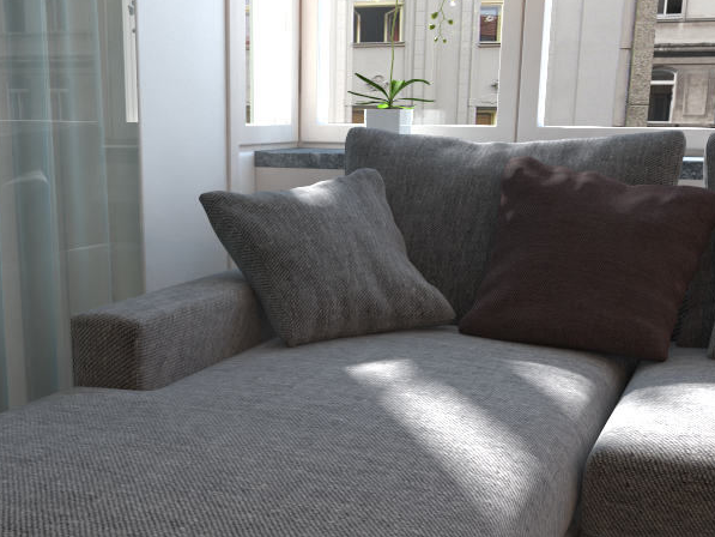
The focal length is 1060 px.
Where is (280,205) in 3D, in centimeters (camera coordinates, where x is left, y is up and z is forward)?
(17, 14, 240)

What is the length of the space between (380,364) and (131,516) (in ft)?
2.91

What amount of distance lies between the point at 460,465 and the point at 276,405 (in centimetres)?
39

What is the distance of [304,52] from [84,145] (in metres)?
1.20

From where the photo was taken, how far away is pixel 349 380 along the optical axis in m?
1.96

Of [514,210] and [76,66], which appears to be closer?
[76,66]

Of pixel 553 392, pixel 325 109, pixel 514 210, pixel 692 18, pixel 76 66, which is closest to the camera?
pixel 553 392

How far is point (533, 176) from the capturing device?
8.13 feet

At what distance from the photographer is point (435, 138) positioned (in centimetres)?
272

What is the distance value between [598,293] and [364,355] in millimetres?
522

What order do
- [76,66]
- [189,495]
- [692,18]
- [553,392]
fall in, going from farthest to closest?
[692,18], [76,66], [553,392], [189,495]

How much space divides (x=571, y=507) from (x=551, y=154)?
3.64 feet

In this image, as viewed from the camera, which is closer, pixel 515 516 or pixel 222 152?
pixel 515 516

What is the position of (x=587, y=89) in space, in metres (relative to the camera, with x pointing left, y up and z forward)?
(-12.01, 9.25, 58.28)

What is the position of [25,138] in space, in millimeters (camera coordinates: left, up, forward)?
(671, 262, 2156)

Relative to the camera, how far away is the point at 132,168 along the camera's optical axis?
8.33ft

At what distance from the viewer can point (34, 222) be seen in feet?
7.19

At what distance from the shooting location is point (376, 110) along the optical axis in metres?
3.09

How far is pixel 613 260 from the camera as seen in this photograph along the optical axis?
2308mm

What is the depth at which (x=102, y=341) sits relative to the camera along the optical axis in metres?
1.94

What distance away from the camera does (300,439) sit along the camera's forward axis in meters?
1.59

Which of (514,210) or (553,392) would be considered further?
(514,210)

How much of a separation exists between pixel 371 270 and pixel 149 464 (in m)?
1.03
